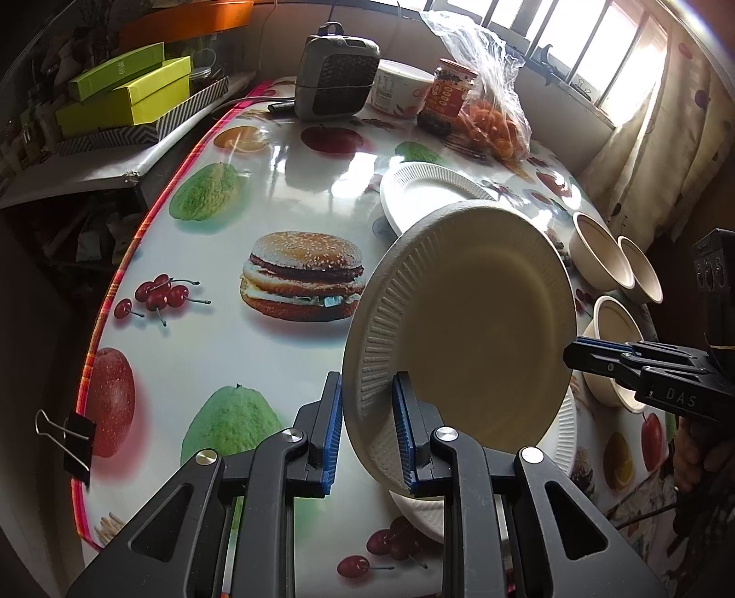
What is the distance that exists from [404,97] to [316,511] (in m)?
0.534

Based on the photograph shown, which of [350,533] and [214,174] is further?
[214,174]

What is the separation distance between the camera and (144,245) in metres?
0.188

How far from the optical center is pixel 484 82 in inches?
14.33

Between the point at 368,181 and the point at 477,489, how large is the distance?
0.957 feet

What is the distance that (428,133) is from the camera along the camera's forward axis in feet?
1.326

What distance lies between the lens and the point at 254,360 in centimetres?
16.8

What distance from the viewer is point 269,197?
243 mm

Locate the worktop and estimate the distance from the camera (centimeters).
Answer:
[220,350], 16.5 centimeters

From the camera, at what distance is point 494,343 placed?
15.2cm

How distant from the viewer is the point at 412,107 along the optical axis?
1.327ft

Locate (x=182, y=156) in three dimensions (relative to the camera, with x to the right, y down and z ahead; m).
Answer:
(-0.311, -0.243, 0.357)

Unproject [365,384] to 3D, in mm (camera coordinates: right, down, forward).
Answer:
(-1, 35, 111)

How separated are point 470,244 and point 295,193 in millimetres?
182

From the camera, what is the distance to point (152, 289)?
0.561ft

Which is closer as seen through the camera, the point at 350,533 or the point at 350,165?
the point at 350,533

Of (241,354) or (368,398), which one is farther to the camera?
(241,354)

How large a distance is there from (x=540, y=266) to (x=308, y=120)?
35.3cm
